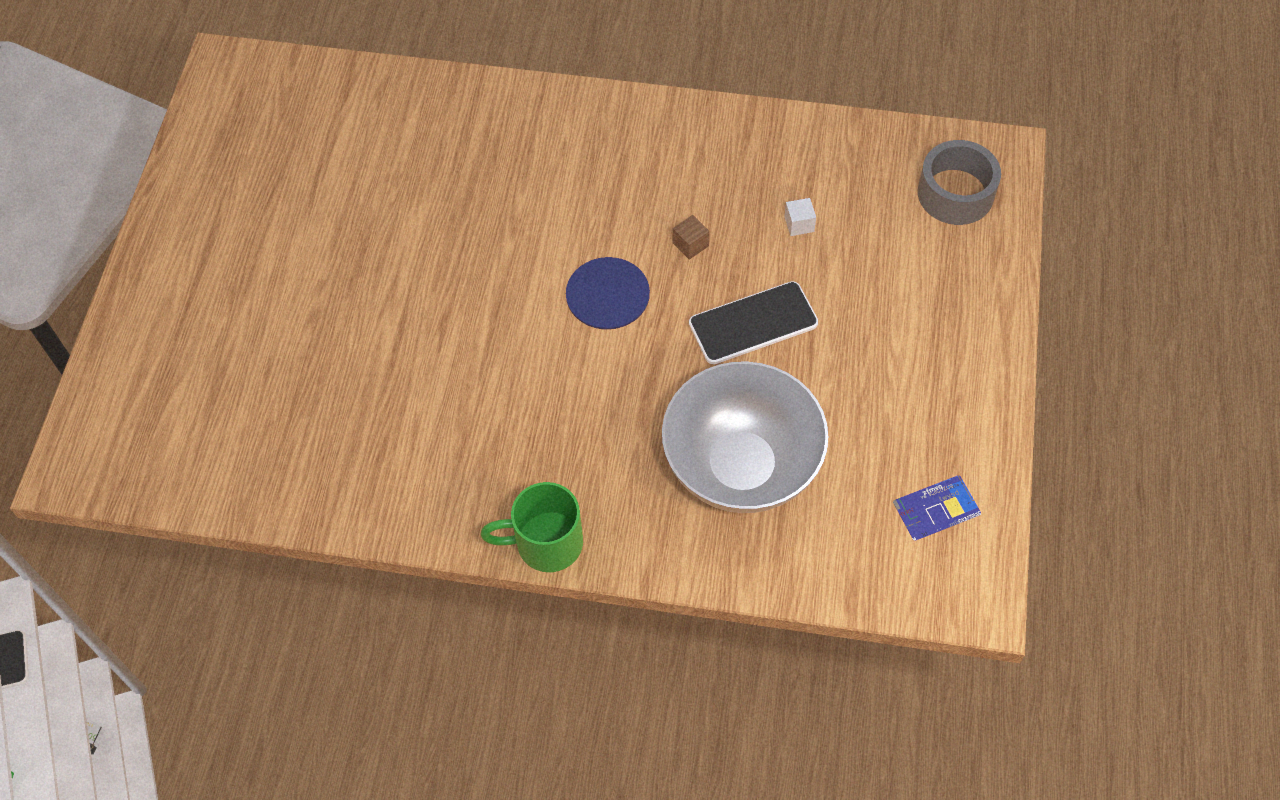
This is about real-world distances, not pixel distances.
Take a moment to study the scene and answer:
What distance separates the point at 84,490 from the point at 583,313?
61.6 centimetres

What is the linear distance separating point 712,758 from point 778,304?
87.3 centimetres

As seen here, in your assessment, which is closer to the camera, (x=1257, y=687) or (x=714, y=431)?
(x=714, y=431)

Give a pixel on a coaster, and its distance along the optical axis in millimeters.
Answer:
(607, 293), 1863 millimeters

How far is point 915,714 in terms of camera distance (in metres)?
2.420

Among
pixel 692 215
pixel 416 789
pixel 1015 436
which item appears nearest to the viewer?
pixel 1015 436

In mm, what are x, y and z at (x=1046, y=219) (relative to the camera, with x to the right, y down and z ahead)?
(769, -342, 2878)

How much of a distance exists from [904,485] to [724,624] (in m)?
0.826

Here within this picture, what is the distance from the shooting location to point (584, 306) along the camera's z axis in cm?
185.5

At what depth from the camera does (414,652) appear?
2.484 metres

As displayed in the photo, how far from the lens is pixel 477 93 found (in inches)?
79.70

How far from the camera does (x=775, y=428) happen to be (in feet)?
5.780

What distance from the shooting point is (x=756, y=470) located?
1744 mm

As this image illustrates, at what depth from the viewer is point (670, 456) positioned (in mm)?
1699

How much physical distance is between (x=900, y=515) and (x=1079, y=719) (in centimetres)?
88.7

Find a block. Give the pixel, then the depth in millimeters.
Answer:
[800,217], 1881 millimeters

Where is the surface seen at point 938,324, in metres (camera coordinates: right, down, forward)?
(0.361, -0.091, 1.839)

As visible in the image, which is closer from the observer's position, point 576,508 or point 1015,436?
point 576,508

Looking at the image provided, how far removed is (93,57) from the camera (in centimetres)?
311.2
